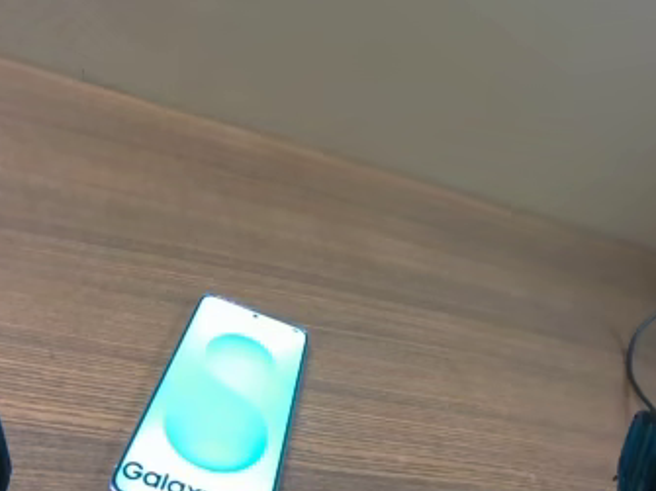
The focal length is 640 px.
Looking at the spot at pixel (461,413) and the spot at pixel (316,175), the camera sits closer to the spot at pixel (461,413).
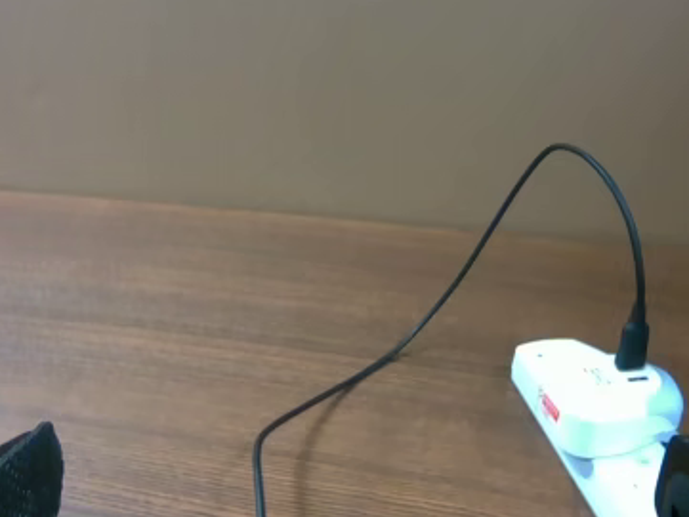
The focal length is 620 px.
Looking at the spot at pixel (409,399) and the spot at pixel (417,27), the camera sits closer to the spot at pixel (409,399).
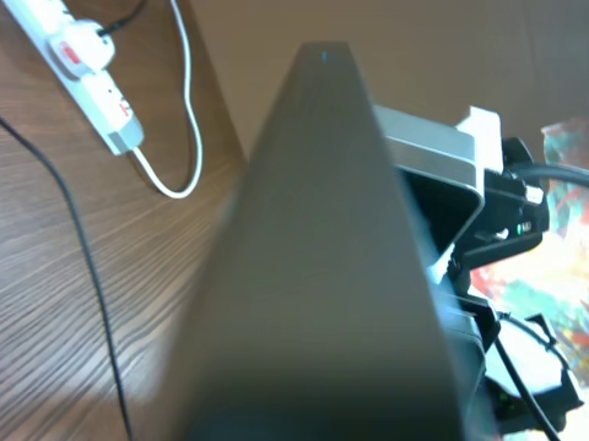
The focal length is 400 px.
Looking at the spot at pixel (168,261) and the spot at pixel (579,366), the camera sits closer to the spot at pixel (168,261).
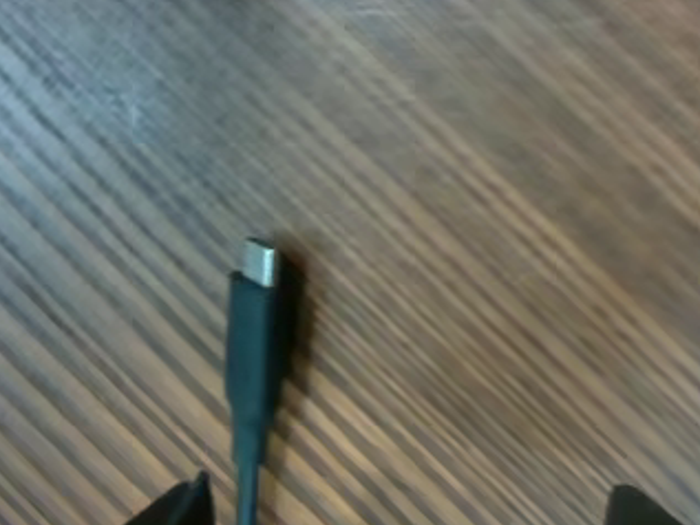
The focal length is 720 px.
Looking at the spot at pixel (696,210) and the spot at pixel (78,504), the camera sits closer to the spot at pixel (696,210).
